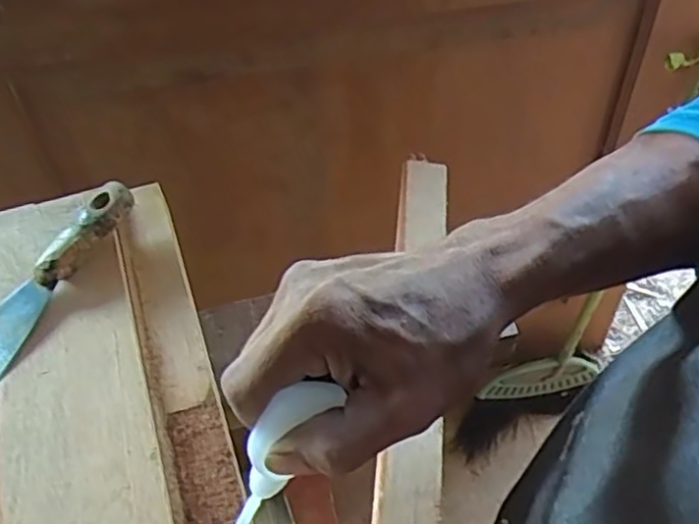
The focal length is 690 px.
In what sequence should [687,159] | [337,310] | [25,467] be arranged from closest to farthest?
[337,310] → [687,159] → [25,467]

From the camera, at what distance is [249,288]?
3.725 ft

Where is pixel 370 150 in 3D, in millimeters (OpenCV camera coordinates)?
(29, -156, 972)

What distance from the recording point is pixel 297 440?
281 millimetres

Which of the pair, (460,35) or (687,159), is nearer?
(687,159)

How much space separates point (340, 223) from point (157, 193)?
56.8 centimetres

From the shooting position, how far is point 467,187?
39.81 inches

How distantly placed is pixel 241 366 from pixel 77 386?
0.181m

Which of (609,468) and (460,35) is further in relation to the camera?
(460,35)

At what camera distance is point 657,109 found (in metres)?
0.962

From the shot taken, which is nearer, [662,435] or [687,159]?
[662,435]

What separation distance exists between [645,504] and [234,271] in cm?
87.2

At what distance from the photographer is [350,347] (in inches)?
10.70

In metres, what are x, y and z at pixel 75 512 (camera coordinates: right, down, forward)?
(-0.145, 0.132, 0.364)

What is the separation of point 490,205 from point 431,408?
2.542ft

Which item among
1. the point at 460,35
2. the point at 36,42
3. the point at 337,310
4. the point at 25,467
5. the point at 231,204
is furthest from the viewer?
the point at 231,204

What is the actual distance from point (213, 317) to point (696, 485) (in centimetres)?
33.5

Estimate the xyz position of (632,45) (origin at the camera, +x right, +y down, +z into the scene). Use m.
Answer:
(0.368, -0.282, 0.909)

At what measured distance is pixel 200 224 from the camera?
3.431 feet

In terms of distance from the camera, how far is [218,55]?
83.0 cm

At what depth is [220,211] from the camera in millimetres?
1040

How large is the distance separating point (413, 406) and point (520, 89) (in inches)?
29.14

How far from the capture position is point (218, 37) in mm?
811
